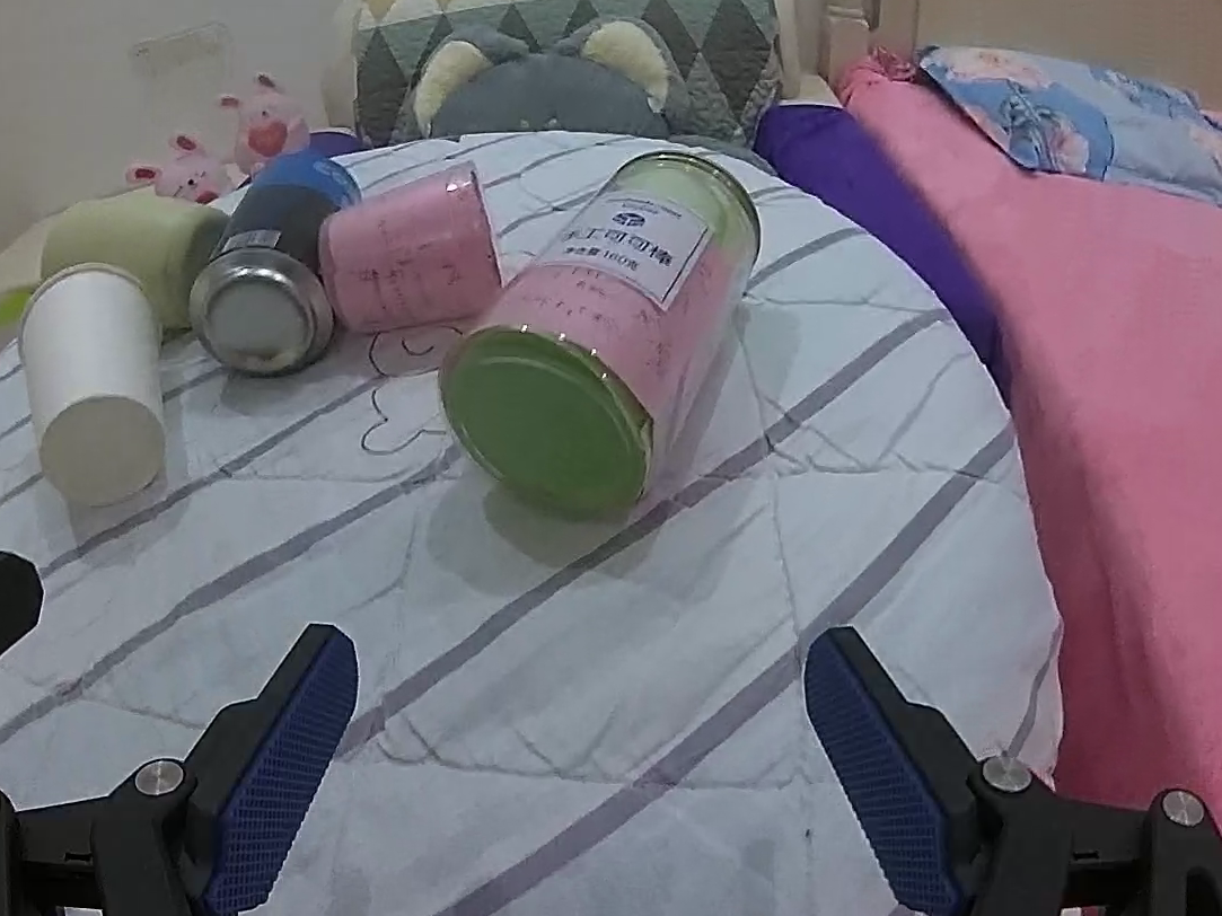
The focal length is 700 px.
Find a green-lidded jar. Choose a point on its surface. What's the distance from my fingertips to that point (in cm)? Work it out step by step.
Where the fingertips would meet: pixel (582, 647), depth: about 12.9 cm
Green-lidded jar: pixel (580, 372), depth: about 16.6 cm
Ahead = object depth - fingertip depth = 16.6 - 12.9 = 3.7 cm
Right of the fingertips: about 0.0 cm
Down from the fingertips: about -5.6 cm
Straight-line distance = sqrt(ahead^2 + right^2 + down^2) = sqrt(3.7^2 + 0.0^2 + (-5.6)^2) = 6.7 cm
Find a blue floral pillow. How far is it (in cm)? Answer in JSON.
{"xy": [1075, 117], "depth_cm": 72.6}
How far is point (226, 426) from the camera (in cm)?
25.6
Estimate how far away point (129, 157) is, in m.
1.258
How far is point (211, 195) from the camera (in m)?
0.668
